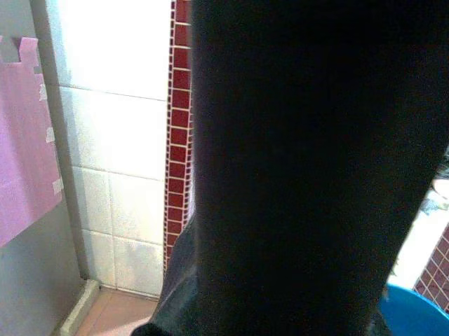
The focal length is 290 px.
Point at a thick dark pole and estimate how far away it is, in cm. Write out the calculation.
Pixel: (321, 139)
Endpoints: (196, 167), (435, 167)
Size in the image = 435 - 196 = 239 px
Real size ~ 4.9 cm
Depth = focal length * real size / size in the image = 290 * 4.9 / 239 = 5.9 cm
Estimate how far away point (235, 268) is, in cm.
6.9
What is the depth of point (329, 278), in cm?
6.7
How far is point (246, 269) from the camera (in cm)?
6.9
